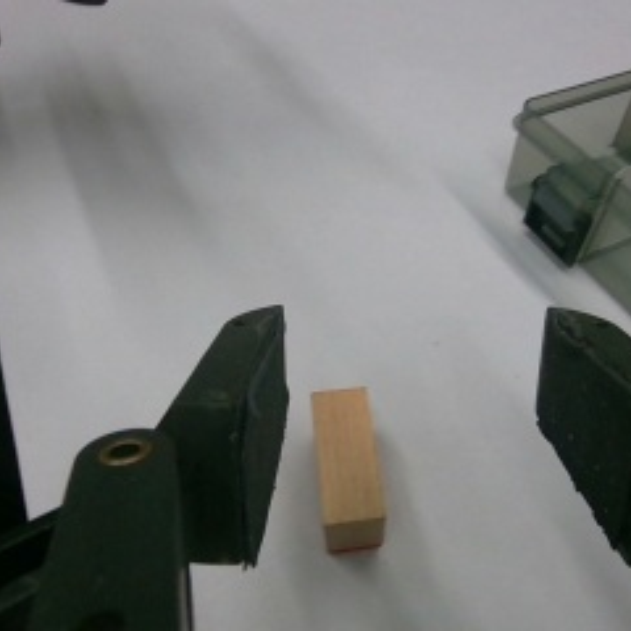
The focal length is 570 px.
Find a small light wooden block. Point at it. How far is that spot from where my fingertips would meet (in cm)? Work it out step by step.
Where the fingertips would meet: at (409, 348), depth ~ 11.2 cm
Small light wooden block: at (350, 492), depth ~ 13.4 cm
Forward = object depth - fingertip depth = 13.4 - 11.2 = 2.2 cm
Right of the fingertips ~ -1.2 cm
Down from the fingertips ~ 3.5 cm
Straight-line distance = sqrt(forward**2 + right**2 + down**2) = sqrt(2.2**2 + (-1.2)**2 + 3.5**2) = 4.3 cm
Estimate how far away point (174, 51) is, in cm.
30.9
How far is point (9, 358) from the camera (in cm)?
18.5
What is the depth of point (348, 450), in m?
0.138
